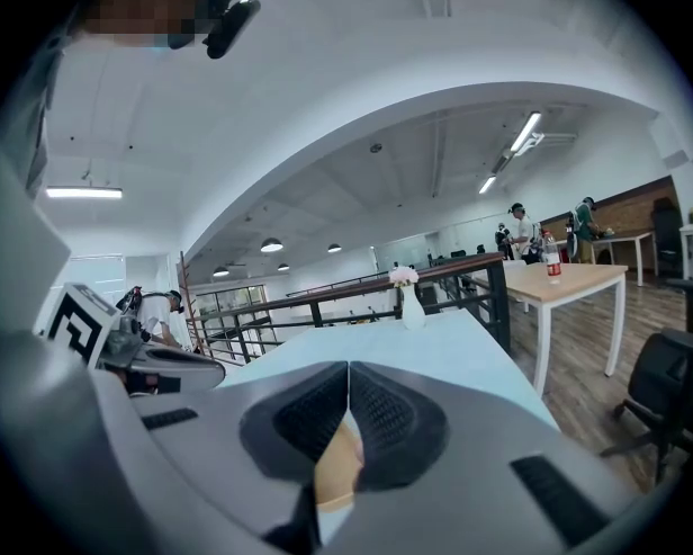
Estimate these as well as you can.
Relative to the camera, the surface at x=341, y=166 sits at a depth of 11.4 ft.
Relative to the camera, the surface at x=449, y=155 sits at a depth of 10.5 ft.
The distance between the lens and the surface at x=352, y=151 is 10.0 ft.
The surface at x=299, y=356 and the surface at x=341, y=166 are 13.1 ft apart.
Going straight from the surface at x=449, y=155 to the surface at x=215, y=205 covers 15.8 ft.
